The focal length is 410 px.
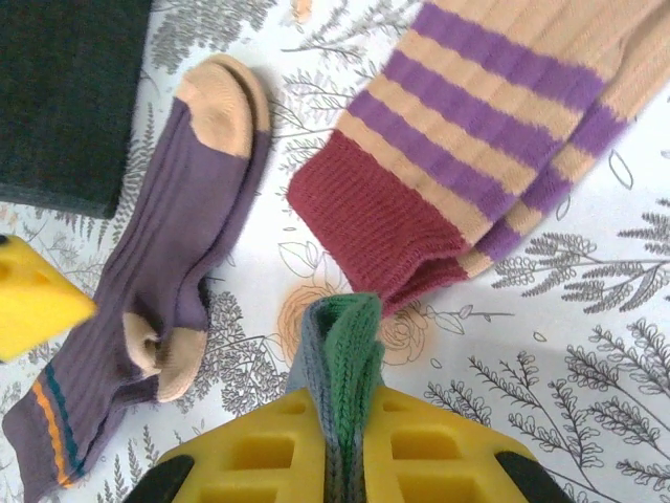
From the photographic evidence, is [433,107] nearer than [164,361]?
Yes

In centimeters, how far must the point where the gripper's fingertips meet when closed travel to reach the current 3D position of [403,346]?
7.2

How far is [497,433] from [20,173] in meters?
0.281

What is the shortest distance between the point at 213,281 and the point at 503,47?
17.5 centimetres

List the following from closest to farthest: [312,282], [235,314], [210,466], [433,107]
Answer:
[210,466]
[433,107]
[312,282]
[235,314]

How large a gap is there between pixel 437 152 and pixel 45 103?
0.237 meters

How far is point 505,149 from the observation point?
0.135 metres

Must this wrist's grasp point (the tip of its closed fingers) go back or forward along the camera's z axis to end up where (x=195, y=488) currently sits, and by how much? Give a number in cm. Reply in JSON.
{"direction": "back", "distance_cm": 3.6}

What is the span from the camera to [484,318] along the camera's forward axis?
0.146 m

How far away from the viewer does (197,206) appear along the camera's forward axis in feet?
0.727

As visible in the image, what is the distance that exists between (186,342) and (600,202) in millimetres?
202

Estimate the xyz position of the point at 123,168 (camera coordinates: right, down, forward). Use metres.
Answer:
(-0.150, -0.058, 0.284)

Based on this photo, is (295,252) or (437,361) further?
(295,252)

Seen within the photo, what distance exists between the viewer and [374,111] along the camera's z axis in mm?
167

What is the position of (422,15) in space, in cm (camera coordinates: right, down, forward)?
(3.3, -9.3, 16.1)

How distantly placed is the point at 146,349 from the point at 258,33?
190mm

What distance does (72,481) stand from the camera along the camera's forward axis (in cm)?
26.8

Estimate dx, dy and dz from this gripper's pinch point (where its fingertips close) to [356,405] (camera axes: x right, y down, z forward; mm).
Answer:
(2, -6, -16)

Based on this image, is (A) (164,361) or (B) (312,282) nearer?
(B) (312,282)

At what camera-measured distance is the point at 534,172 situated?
5.10 inches

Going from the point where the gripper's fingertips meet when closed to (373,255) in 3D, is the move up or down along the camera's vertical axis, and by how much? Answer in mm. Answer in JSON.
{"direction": "up", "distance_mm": 34}

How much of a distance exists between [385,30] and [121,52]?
0.642 ft

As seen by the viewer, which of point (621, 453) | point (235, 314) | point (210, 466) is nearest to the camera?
point (210, 466)

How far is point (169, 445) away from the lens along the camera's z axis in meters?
0.232

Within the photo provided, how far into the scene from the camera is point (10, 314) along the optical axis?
14.5 centimetres

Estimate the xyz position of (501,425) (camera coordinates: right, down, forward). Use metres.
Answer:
(0.056, 0.060, 0.138)

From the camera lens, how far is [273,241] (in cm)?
20.4
